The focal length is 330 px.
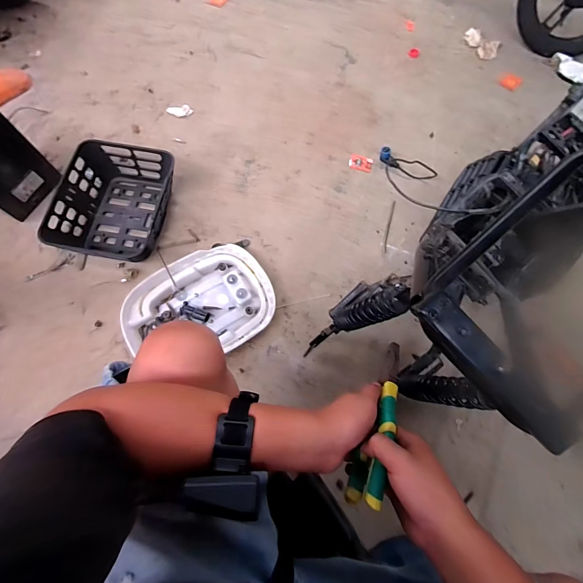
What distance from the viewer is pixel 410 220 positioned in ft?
3.25

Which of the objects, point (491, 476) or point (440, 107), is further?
point (440, 107)

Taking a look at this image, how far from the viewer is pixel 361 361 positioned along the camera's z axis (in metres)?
0.85

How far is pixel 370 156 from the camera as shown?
1.07 m

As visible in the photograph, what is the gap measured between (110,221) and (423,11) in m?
1.49

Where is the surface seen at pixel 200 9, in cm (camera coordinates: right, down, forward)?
(-36.9, -113.8, 133.7)

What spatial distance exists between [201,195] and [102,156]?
0.953 ft

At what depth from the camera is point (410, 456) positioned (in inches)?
12.92

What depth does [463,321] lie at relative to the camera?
34.2 cm

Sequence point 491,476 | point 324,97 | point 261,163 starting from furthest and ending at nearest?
point 324,97 > point 261,163 > point 491,476

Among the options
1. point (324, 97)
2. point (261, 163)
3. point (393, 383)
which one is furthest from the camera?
point (324, 97)

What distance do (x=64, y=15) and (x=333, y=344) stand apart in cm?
161.6

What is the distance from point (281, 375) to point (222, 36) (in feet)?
4.30

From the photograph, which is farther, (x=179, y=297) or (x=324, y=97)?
(x=324, y=97)

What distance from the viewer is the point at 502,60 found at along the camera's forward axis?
125.9 centimetres

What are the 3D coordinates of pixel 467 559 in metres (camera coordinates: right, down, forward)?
(0.154, 0.234, 0.289)

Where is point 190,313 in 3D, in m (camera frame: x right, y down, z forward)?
(-0.252, 0.055, 0.825)

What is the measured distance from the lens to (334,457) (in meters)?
0.34

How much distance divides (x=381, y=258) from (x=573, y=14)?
4.190 ft

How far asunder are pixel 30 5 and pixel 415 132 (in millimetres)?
1532

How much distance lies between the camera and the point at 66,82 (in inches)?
45.48

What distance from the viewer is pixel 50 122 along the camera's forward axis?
1080 millimetres

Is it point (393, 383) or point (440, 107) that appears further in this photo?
point (440, 107)
